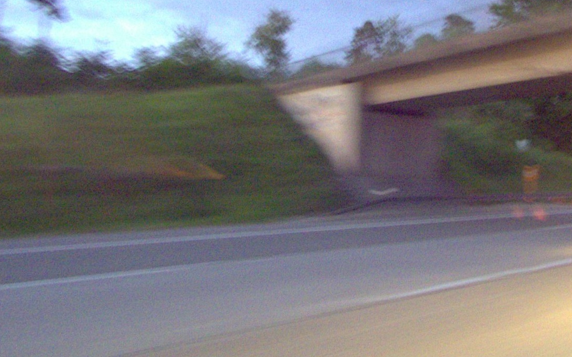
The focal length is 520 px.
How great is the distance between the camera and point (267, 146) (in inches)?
915

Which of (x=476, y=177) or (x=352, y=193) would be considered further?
(x=476, y=177)

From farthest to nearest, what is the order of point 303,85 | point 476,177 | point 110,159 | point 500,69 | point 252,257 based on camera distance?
point 476,177 > point 303,85 > point 110,159 > point 500,69 > point 252,257

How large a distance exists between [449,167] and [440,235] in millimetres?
15483

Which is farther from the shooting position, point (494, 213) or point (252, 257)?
point (494, 213)

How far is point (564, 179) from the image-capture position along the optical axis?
36.8m

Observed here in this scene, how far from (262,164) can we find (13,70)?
102 feet

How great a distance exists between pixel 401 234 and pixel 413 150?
42.6ft

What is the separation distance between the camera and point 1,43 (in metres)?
50.3

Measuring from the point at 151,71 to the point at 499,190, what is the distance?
34850mm

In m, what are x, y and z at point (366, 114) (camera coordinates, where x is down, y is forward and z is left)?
(-2.87, 23.89, -3.76)

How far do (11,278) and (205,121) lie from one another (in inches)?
636

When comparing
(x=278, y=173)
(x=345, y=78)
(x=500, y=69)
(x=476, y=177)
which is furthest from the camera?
(x=476, y=177)

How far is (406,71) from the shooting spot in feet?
69.9

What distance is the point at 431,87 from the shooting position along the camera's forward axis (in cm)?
2088

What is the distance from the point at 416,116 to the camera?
2579 cm

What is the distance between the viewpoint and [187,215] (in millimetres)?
19621

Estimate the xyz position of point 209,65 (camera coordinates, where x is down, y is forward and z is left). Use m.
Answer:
(-11.97, 59.36, 8.21)

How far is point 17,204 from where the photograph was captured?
16.8m

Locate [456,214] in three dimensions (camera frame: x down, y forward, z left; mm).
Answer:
(1463, 21185, -7175)

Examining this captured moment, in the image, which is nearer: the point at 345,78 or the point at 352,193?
the point at 352,193

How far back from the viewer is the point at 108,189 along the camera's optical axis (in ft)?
62.5

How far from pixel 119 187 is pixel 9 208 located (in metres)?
3.52
